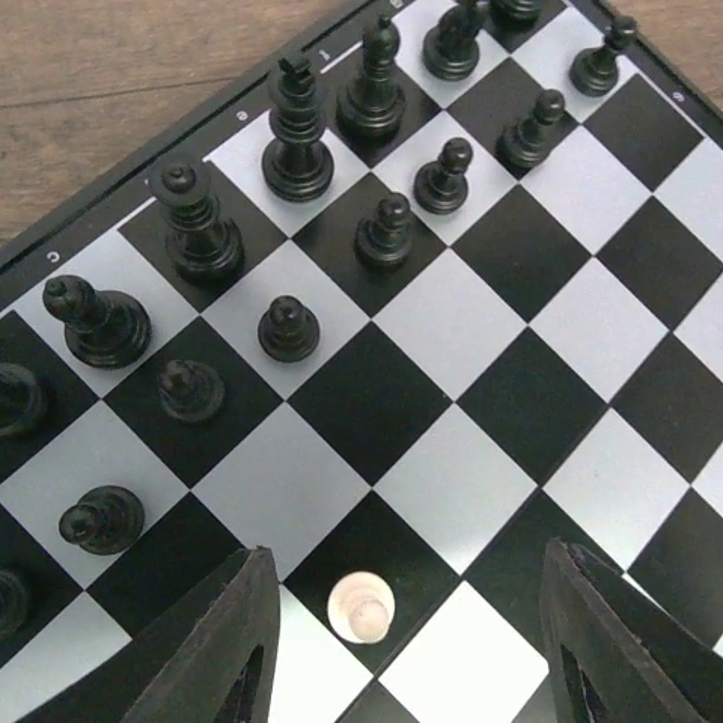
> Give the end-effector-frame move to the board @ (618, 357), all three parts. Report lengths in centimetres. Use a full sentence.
Expressed in the hand's own frame, the displacement to the board is 6.0 cm right, 0.3 cm up and 8.3 cm forward.
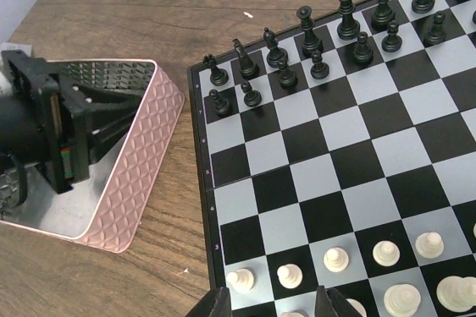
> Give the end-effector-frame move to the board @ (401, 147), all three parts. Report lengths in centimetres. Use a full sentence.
Expressed in the hand's own frame, the displacement to the board is 9.1 cm right, 0.0 cm up and 15.3 cm forward.
